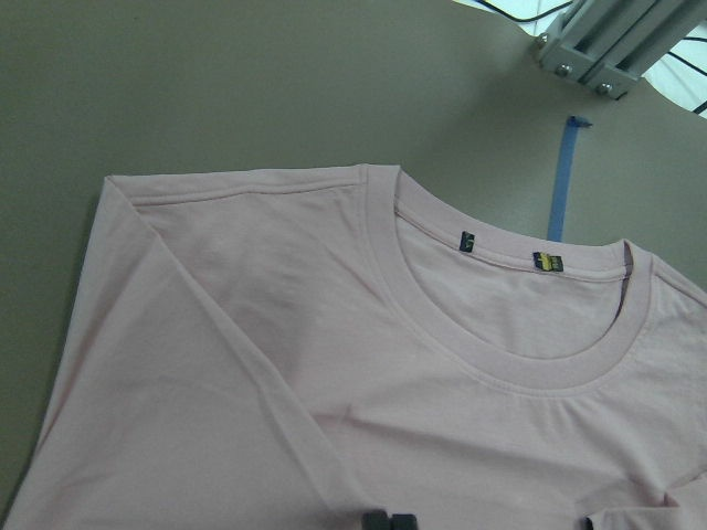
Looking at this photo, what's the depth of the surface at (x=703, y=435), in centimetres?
29.6 centimetres
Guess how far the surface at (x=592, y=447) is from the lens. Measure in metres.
0.276 metres
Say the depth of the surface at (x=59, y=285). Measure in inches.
9.3 inches
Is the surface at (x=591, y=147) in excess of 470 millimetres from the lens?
no
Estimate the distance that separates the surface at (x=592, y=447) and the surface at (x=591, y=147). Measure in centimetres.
19.8 centimetres
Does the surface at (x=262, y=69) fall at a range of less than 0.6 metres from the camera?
yes
